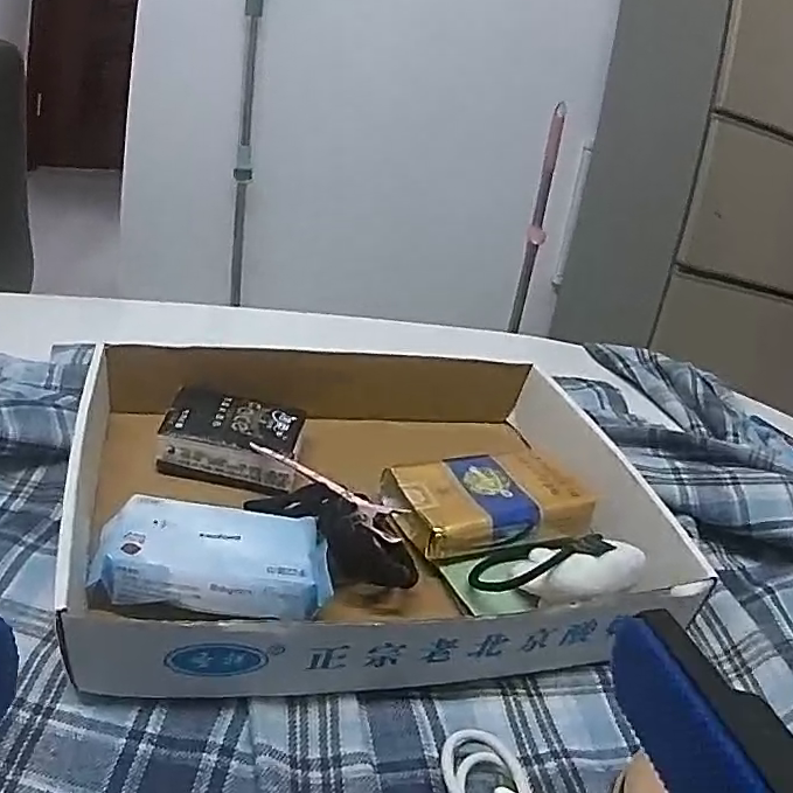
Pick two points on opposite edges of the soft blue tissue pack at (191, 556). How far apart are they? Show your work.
Real span ≈ 8.2 cm
Endpoints: (98, 546), (328, 572)
Span in the image = √((328 − 98)² + (572 − 546)²) = 231 px
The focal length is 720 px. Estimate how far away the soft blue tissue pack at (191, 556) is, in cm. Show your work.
Distance = focal length × real span / span in the image = 720 × 8.2 / 231 = 25.6 cm
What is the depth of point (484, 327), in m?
1.57
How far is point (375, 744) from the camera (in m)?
0.22
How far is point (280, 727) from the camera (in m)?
0.22
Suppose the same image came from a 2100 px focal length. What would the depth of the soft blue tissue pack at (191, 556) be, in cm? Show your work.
Distance = focal length × real span / span in the image = 2100 × 8.2 / 231 = 74.5 cm
